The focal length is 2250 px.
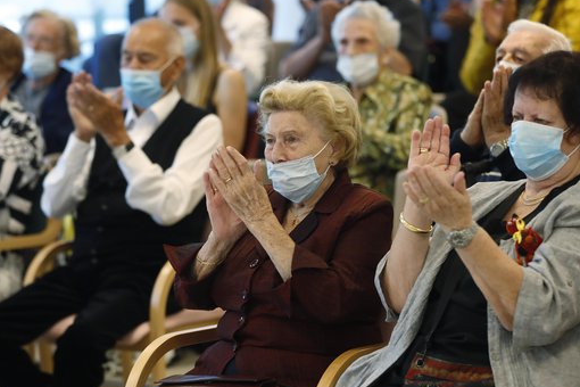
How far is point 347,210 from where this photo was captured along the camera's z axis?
5.67 m

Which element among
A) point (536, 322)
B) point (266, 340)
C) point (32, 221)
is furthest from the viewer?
point (32, 221)

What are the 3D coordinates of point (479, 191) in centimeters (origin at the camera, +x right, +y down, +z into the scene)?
(45, 0, 536)

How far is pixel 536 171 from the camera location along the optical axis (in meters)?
5.00

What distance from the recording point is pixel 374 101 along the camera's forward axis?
8603 mm

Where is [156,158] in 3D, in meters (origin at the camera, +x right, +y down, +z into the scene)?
(-0.47, -0.12, 7.88)

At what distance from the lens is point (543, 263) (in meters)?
4.71

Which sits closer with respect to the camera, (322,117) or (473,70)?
(322,117)

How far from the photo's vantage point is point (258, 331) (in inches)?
222

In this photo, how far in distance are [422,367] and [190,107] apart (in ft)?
10.3

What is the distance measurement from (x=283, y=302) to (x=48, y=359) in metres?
3.08

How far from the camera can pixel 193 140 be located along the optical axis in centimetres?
786

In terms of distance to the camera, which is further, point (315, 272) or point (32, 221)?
point (32, 221)

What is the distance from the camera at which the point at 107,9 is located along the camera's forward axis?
1508 centimetres

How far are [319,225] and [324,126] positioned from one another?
29 cm

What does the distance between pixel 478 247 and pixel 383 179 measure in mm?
3810

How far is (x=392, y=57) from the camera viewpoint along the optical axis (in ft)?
30.8

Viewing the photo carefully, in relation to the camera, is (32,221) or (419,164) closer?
(419,164)

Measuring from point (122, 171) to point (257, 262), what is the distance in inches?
86.0

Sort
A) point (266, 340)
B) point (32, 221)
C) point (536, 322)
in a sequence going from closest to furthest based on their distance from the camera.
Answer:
point (536, 322) < point (266, 340) < point (32, 221)

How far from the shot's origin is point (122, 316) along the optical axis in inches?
291

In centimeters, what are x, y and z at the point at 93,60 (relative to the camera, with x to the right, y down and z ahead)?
(-98, -66, 1129)

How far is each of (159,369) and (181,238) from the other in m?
0.65
